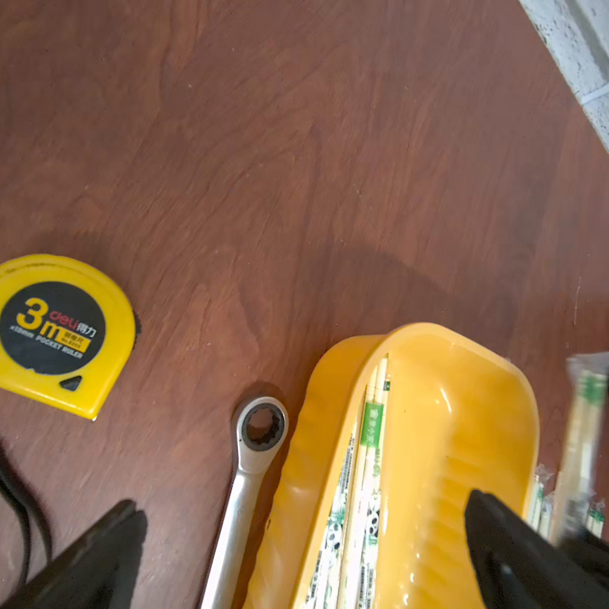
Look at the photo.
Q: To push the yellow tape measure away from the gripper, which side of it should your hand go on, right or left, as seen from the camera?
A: right
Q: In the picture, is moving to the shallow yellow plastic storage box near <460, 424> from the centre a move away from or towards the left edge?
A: away from
